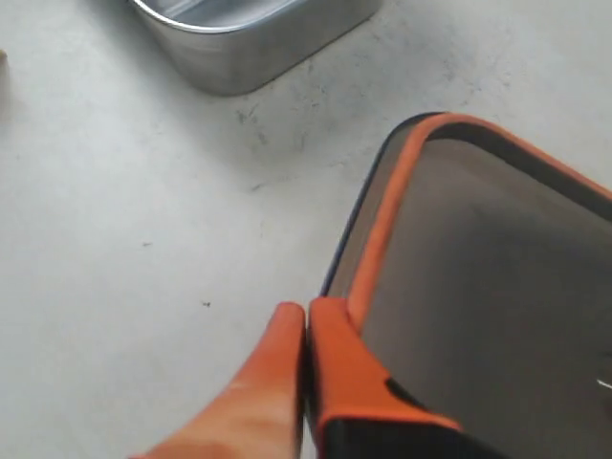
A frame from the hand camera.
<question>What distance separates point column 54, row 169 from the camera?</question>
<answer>22.8 centimeters.</answer>
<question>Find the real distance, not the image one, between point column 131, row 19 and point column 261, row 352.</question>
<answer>23.2 centimeters.</answer>
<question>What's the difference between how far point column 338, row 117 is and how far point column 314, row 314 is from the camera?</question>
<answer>13.9 centimeters.</answer>
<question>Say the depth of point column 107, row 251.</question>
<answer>21.5 centimeters.</answer>
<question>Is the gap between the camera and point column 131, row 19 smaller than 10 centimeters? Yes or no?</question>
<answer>No.</answer>
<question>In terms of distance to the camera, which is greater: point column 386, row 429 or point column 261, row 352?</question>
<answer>Point column 261, row 352.</answer>
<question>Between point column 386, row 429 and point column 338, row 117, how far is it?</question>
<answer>19.6 centimeters.</answer>
